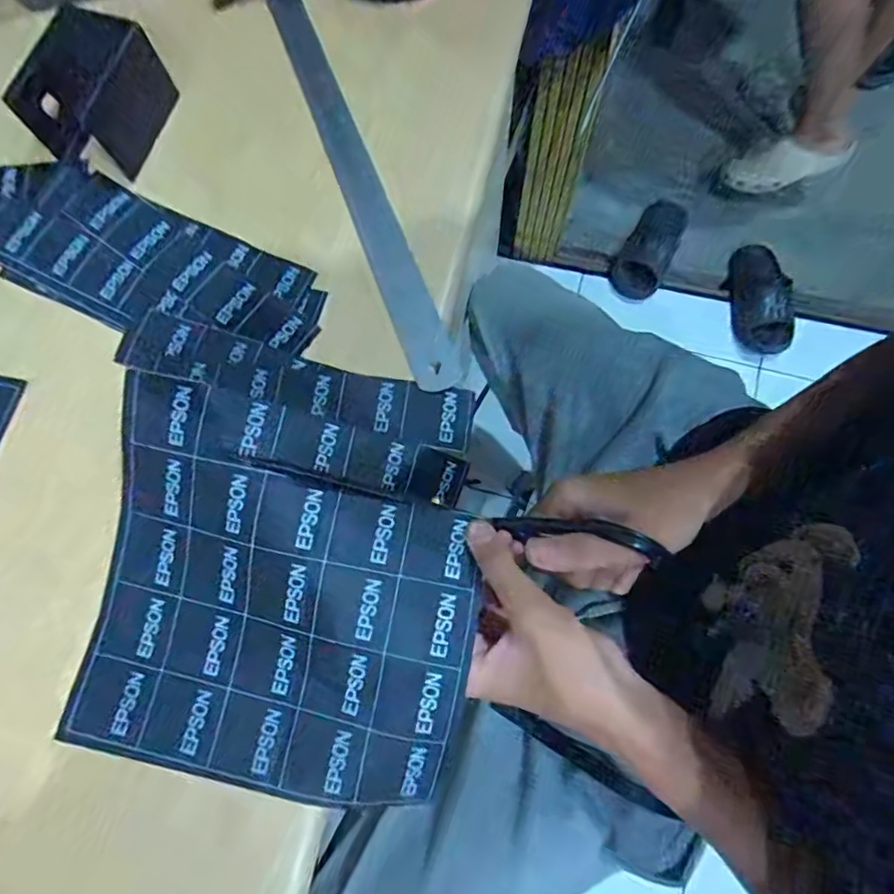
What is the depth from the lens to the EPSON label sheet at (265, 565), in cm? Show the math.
Opposite edges: (112, 565), (474, 638)
True size across the line of sight ≈ 19.5 cm
Size in pixels = √((474 - 112)² + (638 - 565)²) = 369 px
Focal length ≈ 540 px
Depth = focal length · true size / size in pixels = 540 · 19.5 / 369 = 28.5 cm
